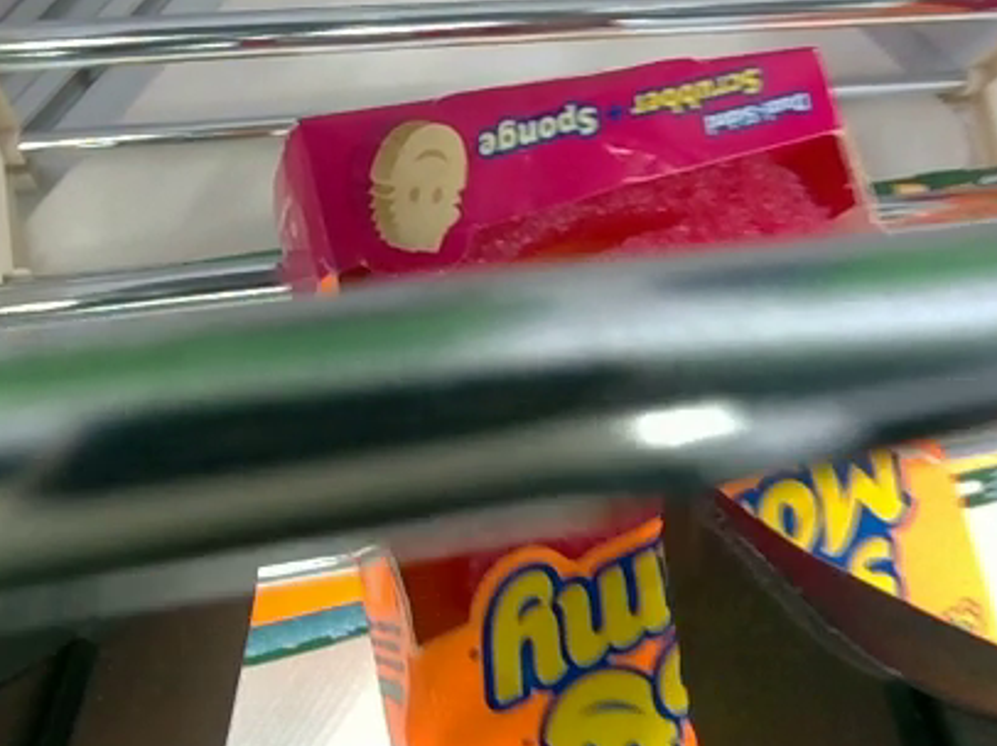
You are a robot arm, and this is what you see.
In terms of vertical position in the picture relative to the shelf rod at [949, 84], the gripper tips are further down.
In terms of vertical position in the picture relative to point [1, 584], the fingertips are further up.
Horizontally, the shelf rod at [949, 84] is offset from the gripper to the right.
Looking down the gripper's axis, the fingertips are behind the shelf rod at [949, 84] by 321mm.
